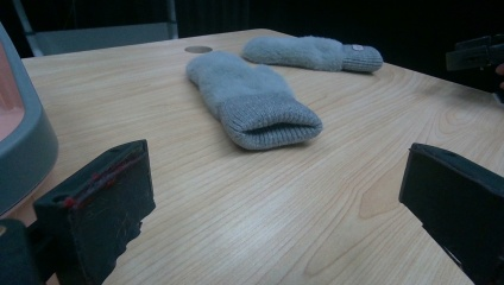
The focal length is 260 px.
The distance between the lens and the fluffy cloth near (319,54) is 0.41m.
